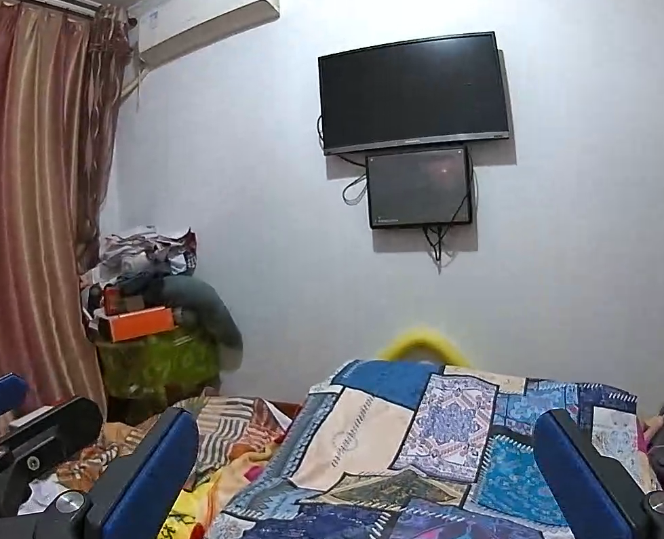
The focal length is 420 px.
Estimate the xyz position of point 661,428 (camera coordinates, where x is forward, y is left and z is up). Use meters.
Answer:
(1.117, -1.223, -0.576)

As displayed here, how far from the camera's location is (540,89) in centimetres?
136.3

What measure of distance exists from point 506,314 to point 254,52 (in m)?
1.649

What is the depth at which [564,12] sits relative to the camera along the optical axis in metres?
1.266

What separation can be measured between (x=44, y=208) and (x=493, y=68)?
2.074 m

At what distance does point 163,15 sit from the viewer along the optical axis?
1.879 m

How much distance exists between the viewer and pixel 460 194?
1467mm

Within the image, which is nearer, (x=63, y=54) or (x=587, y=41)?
(x=587, y=41)

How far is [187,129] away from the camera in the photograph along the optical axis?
2.012 metres

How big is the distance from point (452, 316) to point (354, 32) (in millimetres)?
1286

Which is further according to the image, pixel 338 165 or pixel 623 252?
pixel 338 165

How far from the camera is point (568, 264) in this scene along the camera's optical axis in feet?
4.597

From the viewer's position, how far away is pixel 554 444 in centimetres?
10.5

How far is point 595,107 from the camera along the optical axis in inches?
50.57

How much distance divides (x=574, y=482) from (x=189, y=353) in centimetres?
190.7

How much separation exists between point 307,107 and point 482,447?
4.989 feet

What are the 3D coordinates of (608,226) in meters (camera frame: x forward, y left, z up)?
(1.319, -1.029, 0.181)

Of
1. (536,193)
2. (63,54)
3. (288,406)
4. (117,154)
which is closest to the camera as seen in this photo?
(288,406)

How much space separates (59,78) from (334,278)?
1.894 meters

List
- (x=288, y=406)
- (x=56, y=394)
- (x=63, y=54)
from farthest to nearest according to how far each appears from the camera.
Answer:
(x=63, y=54) → (x=56, y=394) → (x=288, y=406)

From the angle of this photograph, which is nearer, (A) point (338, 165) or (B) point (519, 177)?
(B) point (519, 177)

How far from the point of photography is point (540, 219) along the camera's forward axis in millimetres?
1426

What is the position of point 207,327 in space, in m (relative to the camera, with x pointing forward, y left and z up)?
(1.876, 0.582, -0.260)
